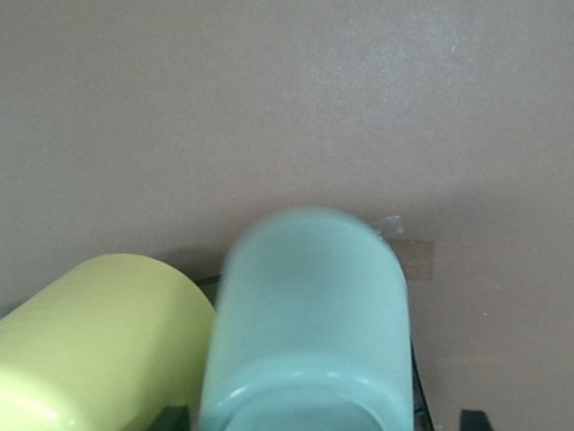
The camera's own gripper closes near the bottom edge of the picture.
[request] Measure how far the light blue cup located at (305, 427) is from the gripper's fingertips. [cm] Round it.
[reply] About 3 cm from the light blue cup located at (305, 427).
